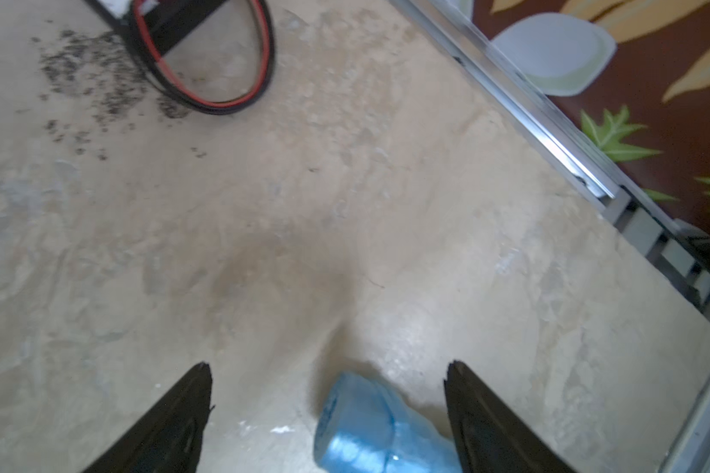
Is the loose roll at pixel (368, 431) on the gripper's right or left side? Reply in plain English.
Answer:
Right!
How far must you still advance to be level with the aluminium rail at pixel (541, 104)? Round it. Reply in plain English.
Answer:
I'd say 16 centimeters.
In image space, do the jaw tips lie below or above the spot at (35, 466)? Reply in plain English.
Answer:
In the 2D image, the jaw tips are above the spot at (35, 466).
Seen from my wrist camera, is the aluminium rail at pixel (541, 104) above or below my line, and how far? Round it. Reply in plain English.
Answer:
Should be 6 centimeters up.
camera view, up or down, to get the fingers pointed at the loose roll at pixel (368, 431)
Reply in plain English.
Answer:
Move the hand down.
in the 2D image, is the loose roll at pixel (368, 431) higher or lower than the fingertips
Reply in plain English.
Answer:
In the 2D image, the loose roll at pixel (368, 431) appears lower than the fingertips.
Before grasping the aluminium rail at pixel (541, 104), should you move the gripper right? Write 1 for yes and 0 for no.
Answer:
1
